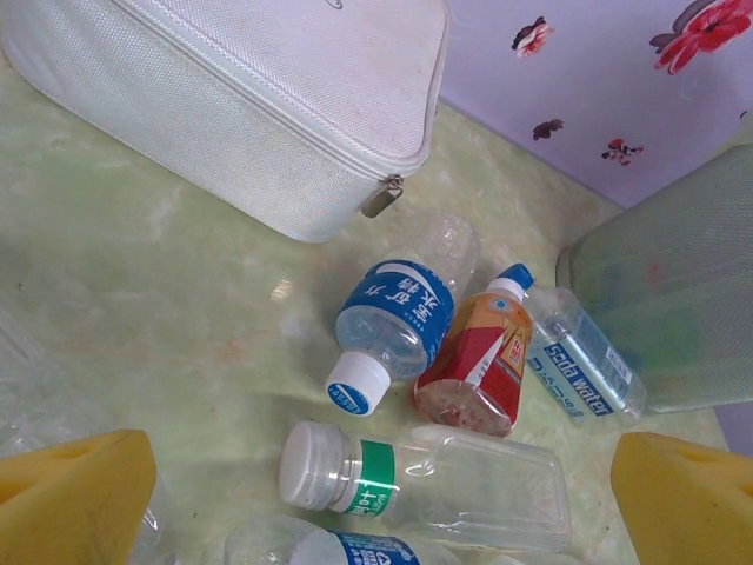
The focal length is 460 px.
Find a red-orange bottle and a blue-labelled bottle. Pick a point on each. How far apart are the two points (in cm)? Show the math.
Red-orange bottle: pixel (468, 391), depth ≈ 27.7 cm
Blue-labelled bottle: pixel (395, 317), depth ≈ 25.3 cm
Offset in the image plane ≈ 6.4 cm
Depth offset = 27.7 − 25.3 = 2.4 cm
Straight-line distance = √(offset in the image plane² + depth offset²) = √(6.4² + 2.4²) = 6.8 cm
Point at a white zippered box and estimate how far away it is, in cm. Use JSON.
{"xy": [291, 106], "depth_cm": 22.9}
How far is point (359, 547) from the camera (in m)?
0.20
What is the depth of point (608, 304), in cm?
44.4
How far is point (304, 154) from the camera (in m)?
0.25
